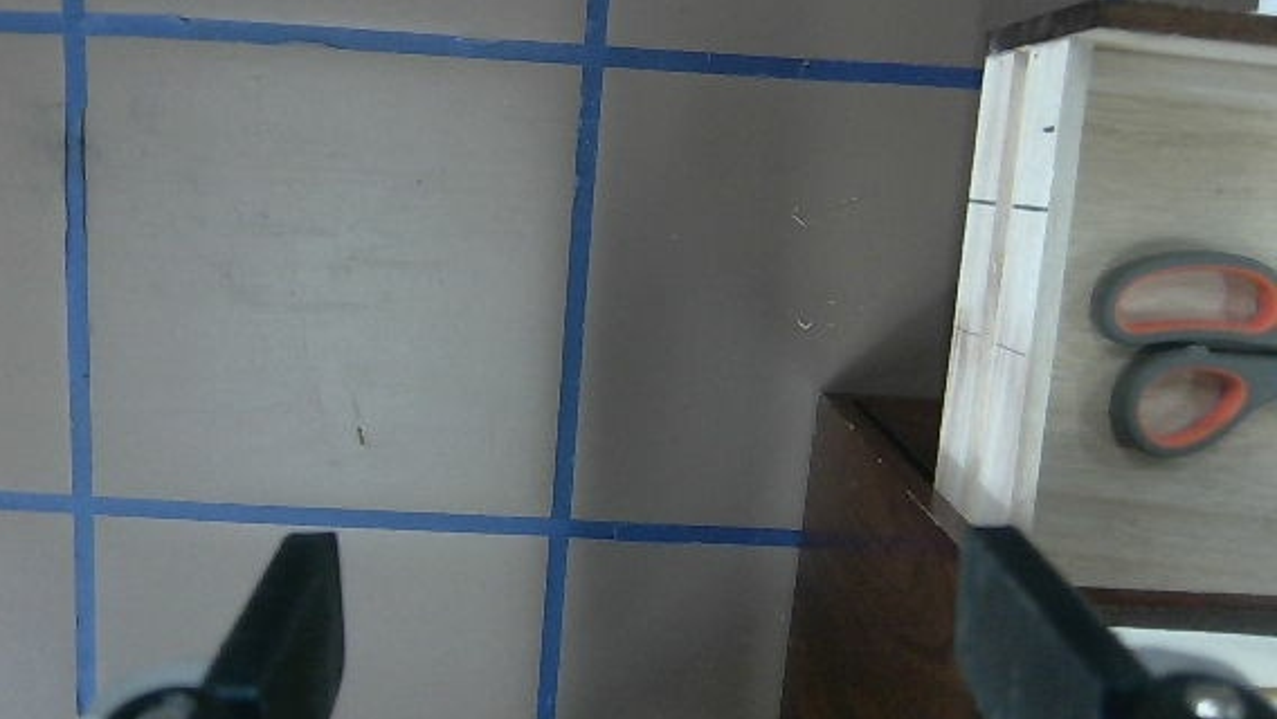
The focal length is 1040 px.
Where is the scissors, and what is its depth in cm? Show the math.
Position in the image: (1199, 308)
Endpoints: (1184, 252), (1184, 452)
Apparent size = 452 - 252 = 200 px
Physical size ≈ 8.1 cm
Distance = focal length * physical size / apparent size = 1040 * 8.1 / 200 = 42.1 cm
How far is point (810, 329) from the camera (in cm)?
51.6
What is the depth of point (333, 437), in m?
0.519
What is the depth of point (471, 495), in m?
0.525
